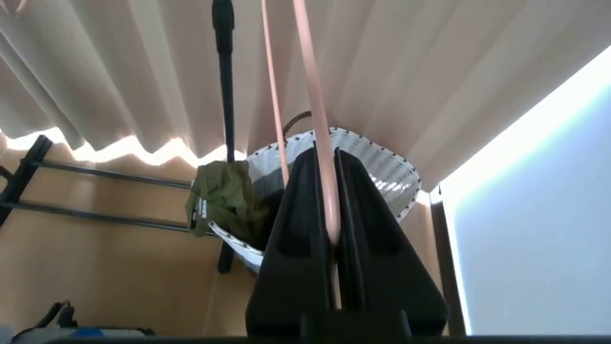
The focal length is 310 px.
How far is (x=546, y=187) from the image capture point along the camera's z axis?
2.611ft

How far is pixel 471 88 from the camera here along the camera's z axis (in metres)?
0.824

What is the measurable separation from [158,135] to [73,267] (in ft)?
1.626

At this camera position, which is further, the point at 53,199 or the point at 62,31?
the point at 53,199

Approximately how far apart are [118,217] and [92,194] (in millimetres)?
141

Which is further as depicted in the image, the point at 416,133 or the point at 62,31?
the point at 416,133

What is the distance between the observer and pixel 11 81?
86.2 cm

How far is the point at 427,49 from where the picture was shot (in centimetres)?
71.7

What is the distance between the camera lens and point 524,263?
2.788 ft

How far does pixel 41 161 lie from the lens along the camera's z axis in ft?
3.524

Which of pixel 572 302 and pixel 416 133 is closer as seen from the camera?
pixel 572 302

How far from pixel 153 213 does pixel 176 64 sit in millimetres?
546

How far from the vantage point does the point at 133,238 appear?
3.296 feet

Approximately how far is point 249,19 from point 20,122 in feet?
3.139

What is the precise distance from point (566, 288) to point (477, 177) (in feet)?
1.339

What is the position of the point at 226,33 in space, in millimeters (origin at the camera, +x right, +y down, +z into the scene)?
(-118, -214, 463)

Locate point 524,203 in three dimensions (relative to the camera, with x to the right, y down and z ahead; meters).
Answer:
(0.629, 0.083, 0.858)

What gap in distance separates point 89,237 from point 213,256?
405mm

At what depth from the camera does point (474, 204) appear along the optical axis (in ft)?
3.437

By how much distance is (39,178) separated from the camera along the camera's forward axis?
1054 millimetres

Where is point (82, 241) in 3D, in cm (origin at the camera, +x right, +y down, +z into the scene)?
(-71.7, 21.8, 97.4)
